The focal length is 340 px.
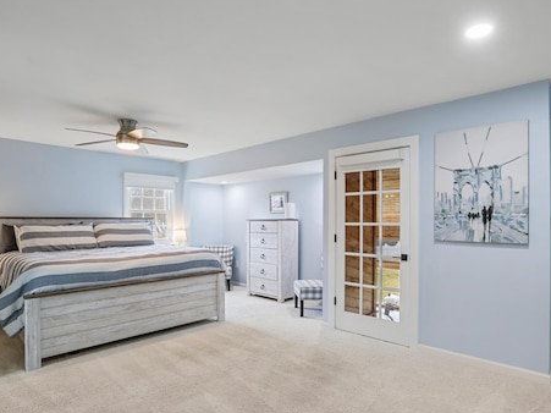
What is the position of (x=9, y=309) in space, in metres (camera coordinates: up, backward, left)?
(-0.94, -3.23, 2.37)

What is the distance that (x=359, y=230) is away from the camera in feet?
12.2

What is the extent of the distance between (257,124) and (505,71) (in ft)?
8.15

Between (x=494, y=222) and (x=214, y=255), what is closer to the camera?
(x=494, y=222)

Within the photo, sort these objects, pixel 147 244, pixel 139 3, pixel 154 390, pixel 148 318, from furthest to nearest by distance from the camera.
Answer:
1. pixel 147 244
2. pixel 148 318
3. pixel 154 390
4. pixel 139 3

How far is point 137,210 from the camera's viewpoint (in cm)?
618

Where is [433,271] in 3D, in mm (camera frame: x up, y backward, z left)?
(-626, -3099, -1509)

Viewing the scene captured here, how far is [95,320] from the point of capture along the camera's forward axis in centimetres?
341

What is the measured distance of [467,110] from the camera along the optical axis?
2970 mm

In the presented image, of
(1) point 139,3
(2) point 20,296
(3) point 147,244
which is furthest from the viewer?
(3) point 147,244

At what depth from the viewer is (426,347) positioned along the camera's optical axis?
10.1 feet

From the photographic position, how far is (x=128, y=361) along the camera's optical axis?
10.3 feet

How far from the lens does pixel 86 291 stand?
3354mm

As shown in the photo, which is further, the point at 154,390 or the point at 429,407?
the point at 154,390

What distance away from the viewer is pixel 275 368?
2831mm

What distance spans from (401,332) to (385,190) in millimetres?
1481

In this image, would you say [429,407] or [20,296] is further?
[20,296]

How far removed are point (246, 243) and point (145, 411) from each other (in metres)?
4.38

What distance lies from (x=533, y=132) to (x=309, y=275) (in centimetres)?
370

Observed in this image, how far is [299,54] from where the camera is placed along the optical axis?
92.6 inches

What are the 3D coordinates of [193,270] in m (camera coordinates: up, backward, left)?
(-0.77, -4.11, 0.95)

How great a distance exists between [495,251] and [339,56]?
6.69 ft

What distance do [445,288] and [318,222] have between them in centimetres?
264
